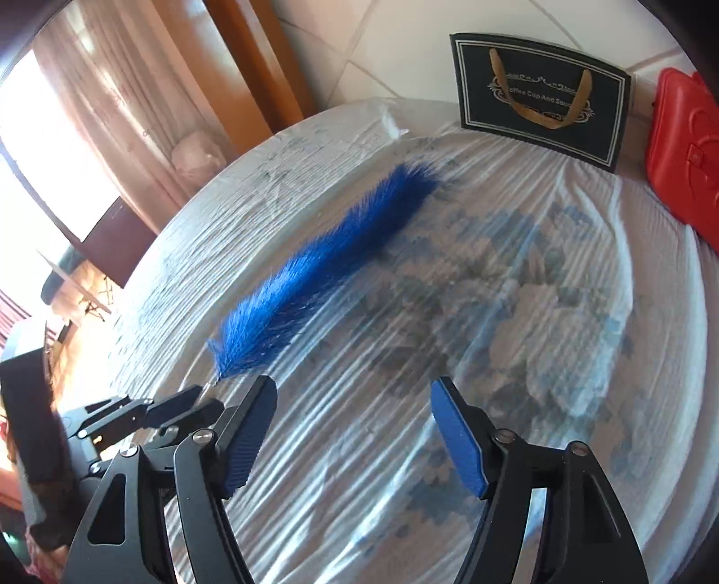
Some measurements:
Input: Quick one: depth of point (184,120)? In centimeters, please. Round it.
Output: Point (184,120) has a depth from the camera of 104 cm.
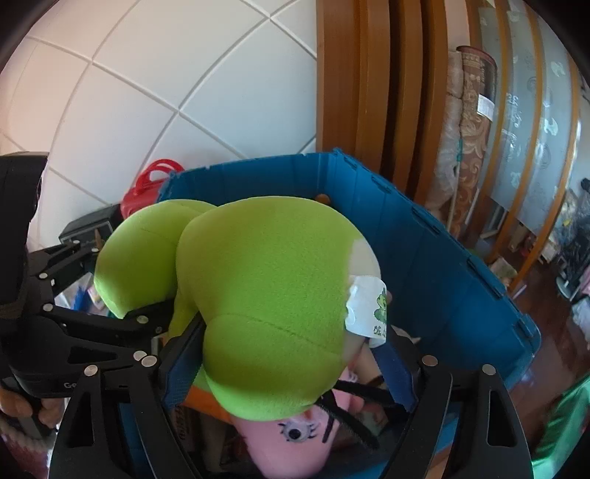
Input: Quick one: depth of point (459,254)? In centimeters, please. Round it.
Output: Point (459,254) has a depth from the camera of 22 cm.
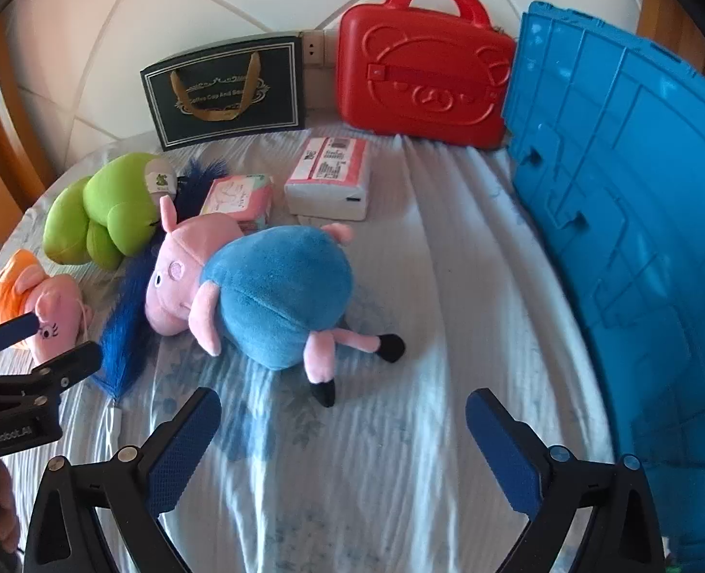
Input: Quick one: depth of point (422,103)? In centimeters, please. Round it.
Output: Point (422,103) has a depth from the camera of 38 cm.
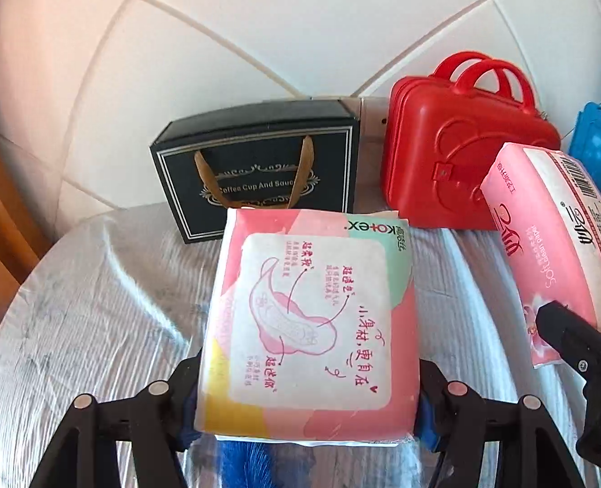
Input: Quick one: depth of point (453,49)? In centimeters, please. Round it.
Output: Point (453,49) has a depth from the camera of 34 cm.
